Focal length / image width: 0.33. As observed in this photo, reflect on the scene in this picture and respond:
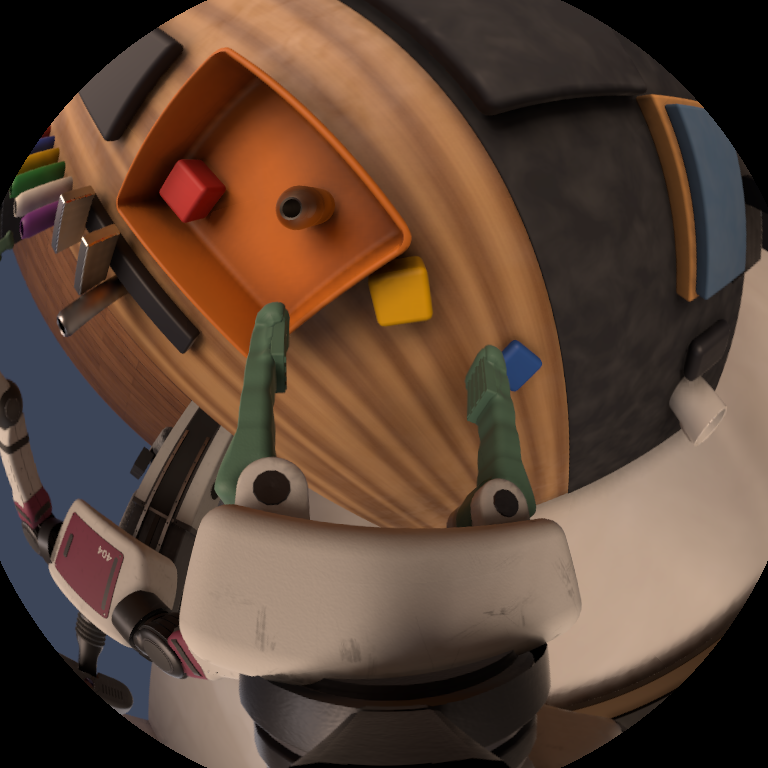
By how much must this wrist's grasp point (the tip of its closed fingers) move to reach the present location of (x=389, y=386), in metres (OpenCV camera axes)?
(0.005, 0.024, 0.121)

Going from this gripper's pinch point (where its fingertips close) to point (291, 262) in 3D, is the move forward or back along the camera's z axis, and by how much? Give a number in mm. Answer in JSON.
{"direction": "forward", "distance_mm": 40}

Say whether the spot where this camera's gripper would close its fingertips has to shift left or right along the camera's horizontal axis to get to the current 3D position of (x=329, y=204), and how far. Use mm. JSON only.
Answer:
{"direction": "left", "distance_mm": 36}

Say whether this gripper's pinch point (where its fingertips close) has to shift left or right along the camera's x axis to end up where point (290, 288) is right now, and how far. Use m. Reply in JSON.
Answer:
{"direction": "left", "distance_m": 0.077}

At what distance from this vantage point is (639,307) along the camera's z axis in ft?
0.537

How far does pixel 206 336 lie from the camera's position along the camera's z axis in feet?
0.734

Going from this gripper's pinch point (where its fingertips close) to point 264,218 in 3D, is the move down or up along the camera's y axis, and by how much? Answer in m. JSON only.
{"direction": "up", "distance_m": 0.104}

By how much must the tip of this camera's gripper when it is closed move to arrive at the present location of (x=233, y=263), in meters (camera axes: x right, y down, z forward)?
(-0.127, -0.080, 0.038)

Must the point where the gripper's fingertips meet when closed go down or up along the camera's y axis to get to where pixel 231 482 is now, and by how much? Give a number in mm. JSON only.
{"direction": "down", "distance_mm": 46}

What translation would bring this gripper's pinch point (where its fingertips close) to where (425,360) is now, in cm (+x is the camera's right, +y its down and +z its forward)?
(3.8, 0.0, 9.9)

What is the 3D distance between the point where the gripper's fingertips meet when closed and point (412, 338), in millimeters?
90

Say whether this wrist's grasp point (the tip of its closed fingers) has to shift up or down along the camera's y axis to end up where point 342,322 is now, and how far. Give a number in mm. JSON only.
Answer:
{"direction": "up", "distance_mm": 31}

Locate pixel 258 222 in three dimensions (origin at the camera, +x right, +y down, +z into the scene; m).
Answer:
(-0.096, -0.124, 0.151)

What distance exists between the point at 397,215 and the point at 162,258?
0.540 ft

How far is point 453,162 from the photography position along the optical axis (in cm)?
12.3

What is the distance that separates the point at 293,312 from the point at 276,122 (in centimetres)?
15.9

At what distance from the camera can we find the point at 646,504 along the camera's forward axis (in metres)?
0.280

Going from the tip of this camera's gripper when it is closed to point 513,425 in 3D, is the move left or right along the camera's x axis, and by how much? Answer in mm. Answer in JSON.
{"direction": "right", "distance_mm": 53}

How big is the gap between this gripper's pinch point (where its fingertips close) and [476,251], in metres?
0.109

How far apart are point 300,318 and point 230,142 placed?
0.531 ft
